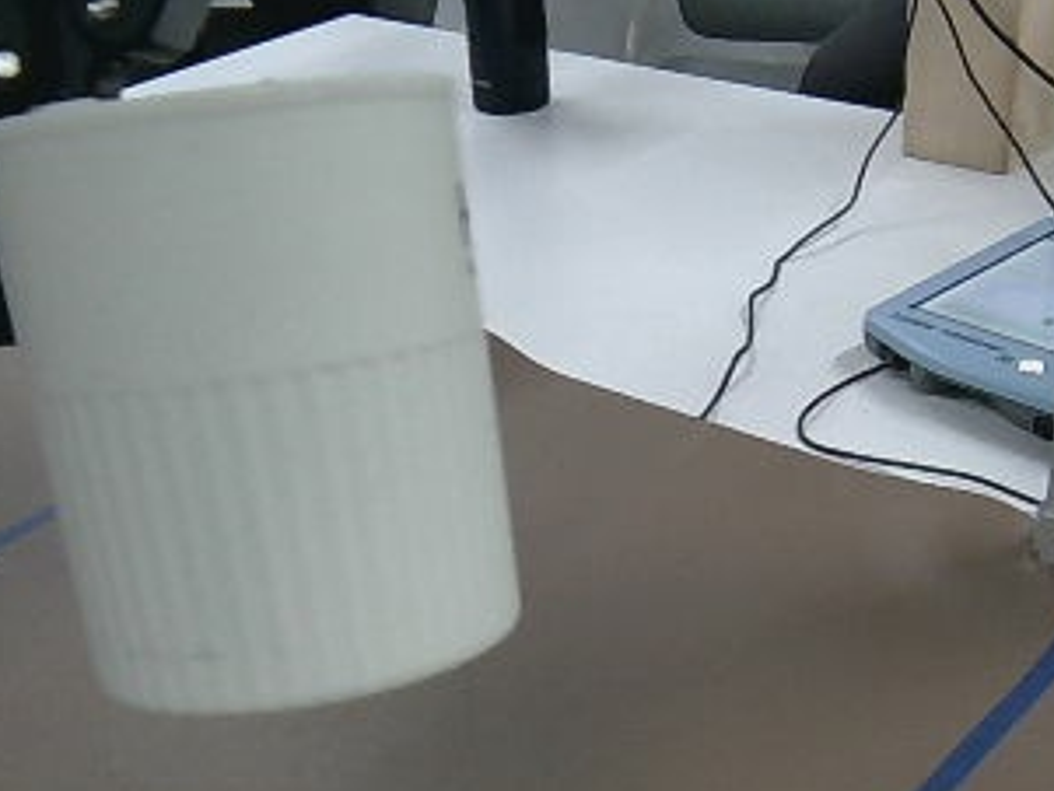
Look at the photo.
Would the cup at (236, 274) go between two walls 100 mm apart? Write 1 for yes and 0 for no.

1

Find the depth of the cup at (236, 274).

28 cm.

